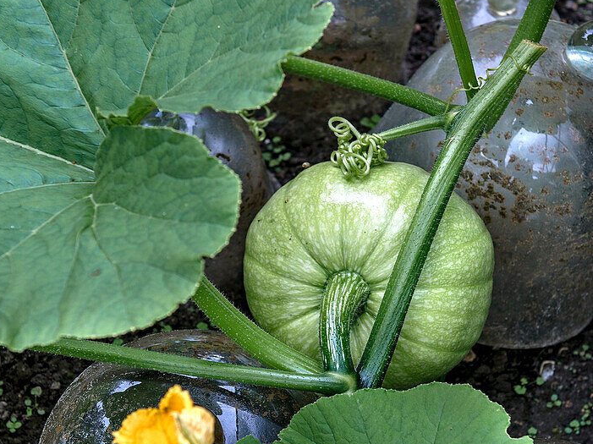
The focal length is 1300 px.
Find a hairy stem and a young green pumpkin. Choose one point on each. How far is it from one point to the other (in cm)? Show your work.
Hairy stem: at (172, 363), depth ≈ 99.7 cm
Young green pumpkin: at (369, 251), depth ≈ 113.1 cm
Difference in the image plane ≈ 18.1 cm
Depth difference = 113.1 - 99.7 = 13.4 cm
Distance = sqrt(difference in the image plane^2 + depth difference^2) = sqrt(18.1^2 + 13.4^2) = 22.5 cm
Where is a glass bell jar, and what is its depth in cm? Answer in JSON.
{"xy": [353, 29], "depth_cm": 140.7}
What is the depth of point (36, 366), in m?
1.304
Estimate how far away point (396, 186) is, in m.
1.152
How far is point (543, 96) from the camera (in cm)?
122.2
